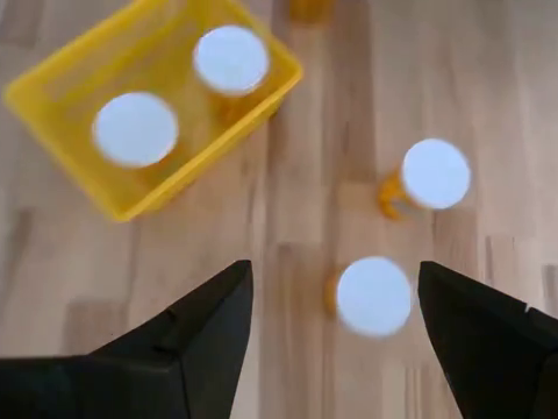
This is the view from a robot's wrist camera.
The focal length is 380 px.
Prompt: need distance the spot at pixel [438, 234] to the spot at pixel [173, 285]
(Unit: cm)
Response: Just about 20.2 centimeters.

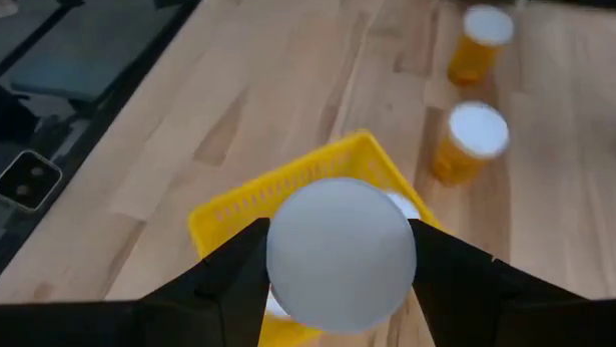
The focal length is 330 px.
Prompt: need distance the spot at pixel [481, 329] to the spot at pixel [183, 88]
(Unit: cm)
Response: Just about 36.9 centimeters.

